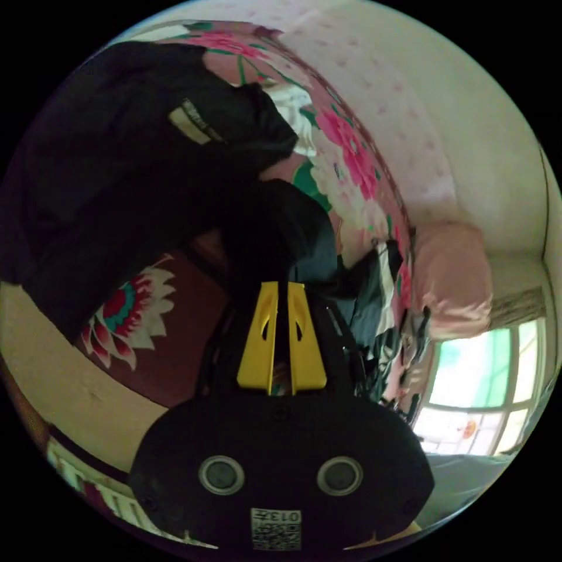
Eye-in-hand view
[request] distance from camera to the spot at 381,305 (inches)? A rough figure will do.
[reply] about 24 inches
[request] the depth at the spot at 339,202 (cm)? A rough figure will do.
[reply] about 52 centimeters
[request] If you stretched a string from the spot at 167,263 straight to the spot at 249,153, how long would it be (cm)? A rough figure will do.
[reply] about 27 centimeters
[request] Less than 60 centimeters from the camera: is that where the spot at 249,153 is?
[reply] yes
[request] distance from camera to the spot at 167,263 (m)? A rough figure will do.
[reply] about 0.20 meters
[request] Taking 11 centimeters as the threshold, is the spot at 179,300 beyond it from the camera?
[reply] yes
